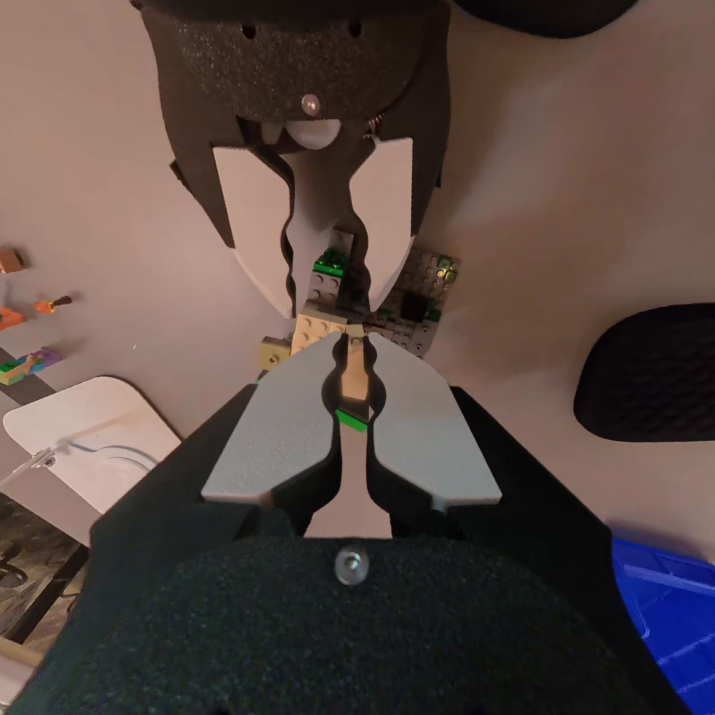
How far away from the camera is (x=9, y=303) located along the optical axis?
0.823ft

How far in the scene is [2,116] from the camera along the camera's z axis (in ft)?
0.63

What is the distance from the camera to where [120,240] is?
0.23 metres

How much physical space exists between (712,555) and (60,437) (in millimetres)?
777

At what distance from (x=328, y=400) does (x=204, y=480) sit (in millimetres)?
40

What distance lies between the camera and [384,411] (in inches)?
3.34

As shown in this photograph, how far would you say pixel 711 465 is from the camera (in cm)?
30.8

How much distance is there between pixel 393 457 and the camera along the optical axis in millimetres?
72

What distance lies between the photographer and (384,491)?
0.234 feet

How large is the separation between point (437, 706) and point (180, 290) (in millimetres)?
273

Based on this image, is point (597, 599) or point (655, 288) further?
point (655, 288)

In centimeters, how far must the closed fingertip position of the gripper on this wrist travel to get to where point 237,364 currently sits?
16.8

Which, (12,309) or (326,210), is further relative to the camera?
(12,309)

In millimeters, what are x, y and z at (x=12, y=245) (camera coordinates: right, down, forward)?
(-263, -85, 229)

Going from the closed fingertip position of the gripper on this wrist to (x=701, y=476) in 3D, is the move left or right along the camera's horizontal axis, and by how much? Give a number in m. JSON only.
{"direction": "right", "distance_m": 0.363}

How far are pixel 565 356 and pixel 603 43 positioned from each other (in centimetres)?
20.1

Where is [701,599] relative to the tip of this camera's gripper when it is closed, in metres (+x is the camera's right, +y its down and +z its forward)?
(0.441, 0.318, 0.239)

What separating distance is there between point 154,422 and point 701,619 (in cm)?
69.1

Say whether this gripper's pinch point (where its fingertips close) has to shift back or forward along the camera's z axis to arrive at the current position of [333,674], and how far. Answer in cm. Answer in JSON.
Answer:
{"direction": "back", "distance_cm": 10.5}

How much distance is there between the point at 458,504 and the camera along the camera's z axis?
0.205 ft

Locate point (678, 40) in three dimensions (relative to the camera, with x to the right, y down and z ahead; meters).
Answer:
(0.177, -0.175, 0.166)

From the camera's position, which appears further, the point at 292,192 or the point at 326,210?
the point at 326,210

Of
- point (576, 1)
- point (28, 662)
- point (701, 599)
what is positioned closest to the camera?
point (576, 1)

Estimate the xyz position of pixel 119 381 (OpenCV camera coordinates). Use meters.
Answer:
(-0.222, 0.022, 0.280)

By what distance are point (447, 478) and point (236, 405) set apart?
0.06 m

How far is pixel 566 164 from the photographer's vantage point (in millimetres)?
194

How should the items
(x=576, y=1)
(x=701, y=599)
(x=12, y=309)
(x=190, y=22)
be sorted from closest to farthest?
(x=190, y=22) → (x=576, y=1) → (x=12, y=309) → (x=701, y=599)
